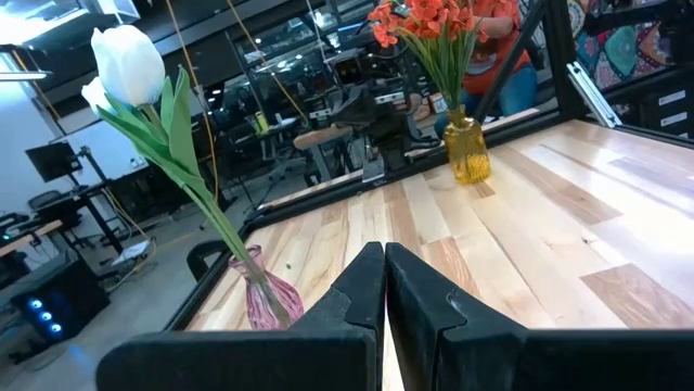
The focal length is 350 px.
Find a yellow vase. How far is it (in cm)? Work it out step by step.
Position in the image: (466, 150)
Opposite edges: (456, 111), (474, 184)
Size in the image = √((474 - 456)² + (184 - 111)²) = 75 px
Physical size ≈ 12.5 cm
Depth = focal length · physical size / size in the image = 350 · 12.5 / 75 = 58.3 cm
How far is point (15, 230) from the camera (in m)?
3.148
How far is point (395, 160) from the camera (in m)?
0.751
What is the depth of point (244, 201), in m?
4.722
